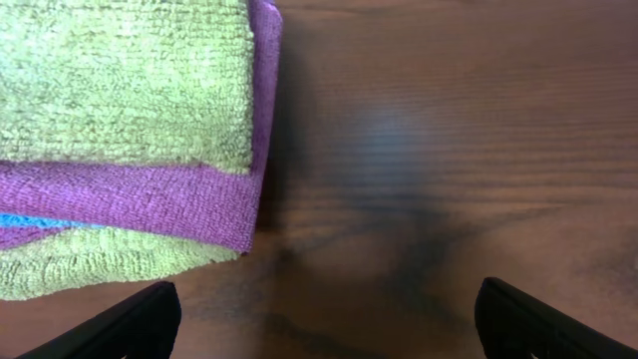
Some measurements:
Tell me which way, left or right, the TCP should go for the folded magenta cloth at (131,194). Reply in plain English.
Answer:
Aligning the TCP with the folded magenta cloth at (131,194) requires a shift to the left.
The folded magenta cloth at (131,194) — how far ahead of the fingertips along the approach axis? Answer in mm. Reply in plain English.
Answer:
In the gripper's forward direction, the gap from the tips to the folded magenta cloth at (131,194) measures 38 mm.
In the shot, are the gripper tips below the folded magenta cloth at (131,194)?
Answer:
Yes.
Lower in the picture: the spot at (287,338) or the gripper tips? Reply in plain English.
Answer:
In the picture, the spot at (287,338) appears lower than the gripper tips.
